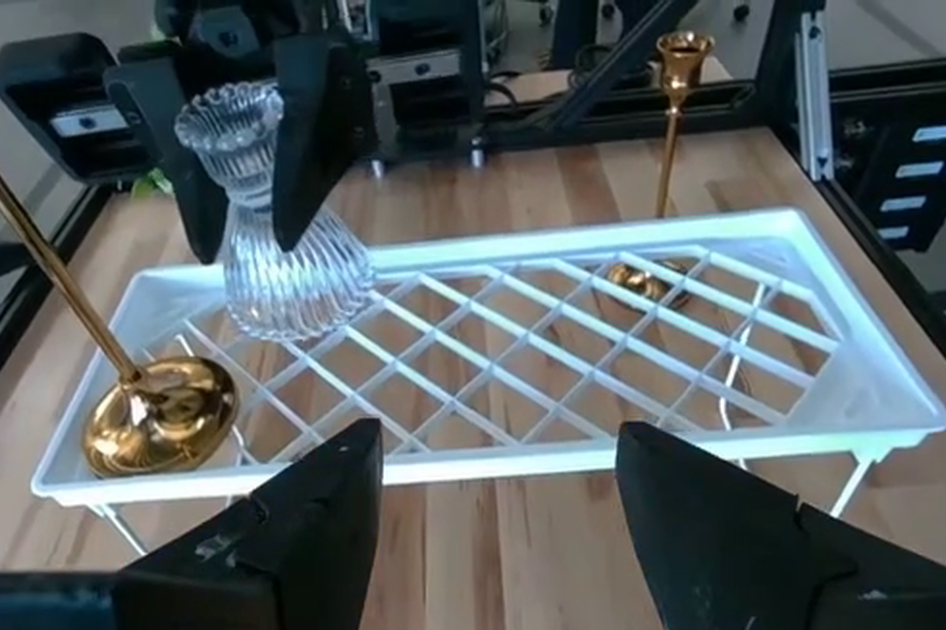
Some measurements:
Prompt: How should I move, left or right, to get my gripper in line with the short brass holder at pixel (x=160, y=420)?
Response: Confirmed: left.

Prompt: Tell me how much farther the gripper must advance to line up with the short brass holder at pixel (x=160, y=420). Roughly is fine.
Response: I'd say 14cm.

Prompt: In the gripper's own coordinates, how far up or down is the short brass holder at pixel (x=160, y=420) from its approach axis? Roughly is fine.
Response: You'd move 6cm down.

